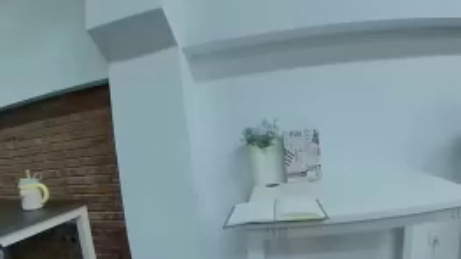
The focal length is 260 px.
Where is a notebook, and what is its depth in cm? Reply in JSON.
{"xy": [290, 209], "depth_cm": 79.6}
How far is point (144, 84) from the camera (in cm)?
127.1
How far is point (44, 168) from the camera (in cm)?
168.1
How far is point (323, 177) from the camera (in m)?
1.26
